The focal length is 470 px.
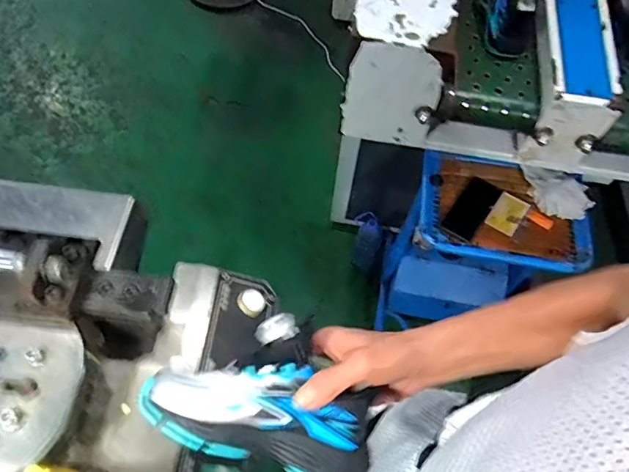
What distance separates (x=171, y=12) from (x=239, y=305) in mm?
2045

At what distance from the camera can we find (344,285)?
152.7 cm

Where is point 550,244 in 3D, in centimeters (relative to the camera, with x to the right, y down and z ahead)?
(50.2, 1.8, 99.2)

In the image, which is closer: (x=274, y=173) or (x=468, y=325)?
(x=468, y=325)

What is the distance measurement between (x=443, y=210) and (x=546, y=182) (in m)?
0.232

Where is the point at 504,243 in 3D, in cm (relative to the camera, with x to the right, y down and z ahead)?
(40.2, 1.6, 99.1)

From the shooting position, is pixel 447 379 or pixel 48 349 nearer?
pixel 447 379

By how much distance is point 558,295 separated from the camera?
0.430 meters

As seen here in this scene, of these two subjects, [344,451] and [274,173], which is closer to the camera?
[344,451]

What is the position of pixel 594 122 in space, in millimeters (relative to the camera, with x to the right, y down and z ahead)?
(423, -172, 705)

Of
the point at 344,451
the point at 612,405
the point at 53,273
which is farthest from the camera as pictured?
the point at 53,273

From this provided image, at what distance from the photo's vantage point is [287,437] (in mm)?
375

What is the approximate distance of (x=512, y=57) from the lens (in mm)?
773

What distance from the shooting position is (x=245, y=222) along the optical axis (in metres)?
1.738

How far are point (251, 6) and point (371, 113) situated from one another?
1.791 meters

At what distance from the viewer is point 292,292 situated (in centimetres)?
146.5

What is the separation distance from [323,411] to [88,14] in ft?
8.008

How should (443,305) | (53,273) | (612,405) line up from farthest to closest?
(443,305)
(53,273)
(612,405)

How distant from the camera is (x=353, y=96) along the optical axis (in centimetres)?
74.9

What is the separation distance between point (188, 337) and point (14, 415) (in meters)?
0.224

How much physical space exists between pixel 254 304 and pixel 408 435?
0.269 metres

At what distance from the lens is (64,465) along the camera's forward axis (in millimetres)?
545

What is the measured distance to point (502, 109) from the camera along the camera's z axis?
29.08 inches
